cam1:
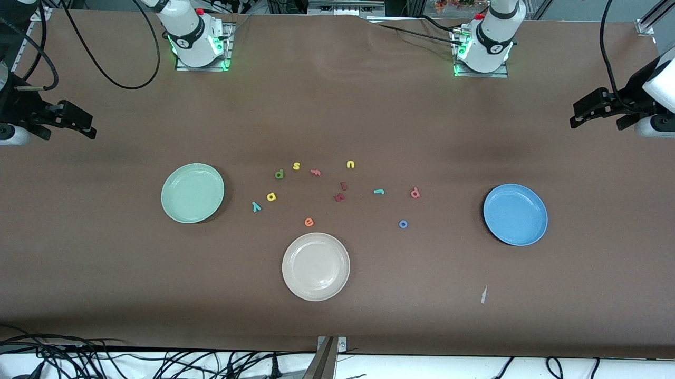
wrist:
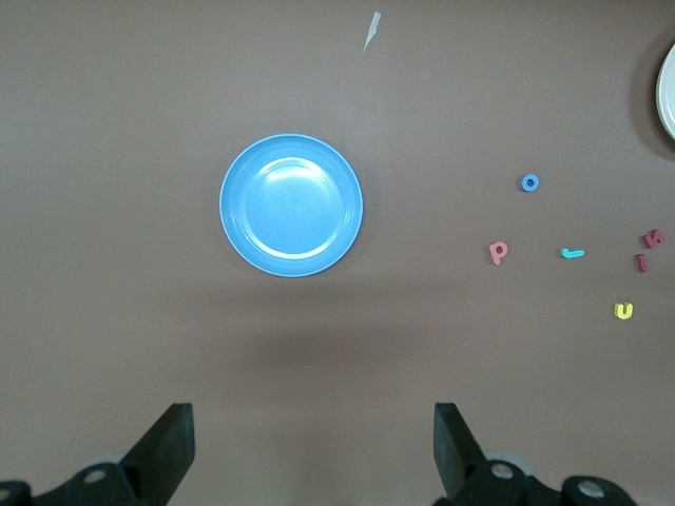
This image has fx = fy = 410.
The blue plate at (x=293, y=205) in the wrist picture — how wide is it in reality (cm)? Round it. Roughly 20 centimetres.
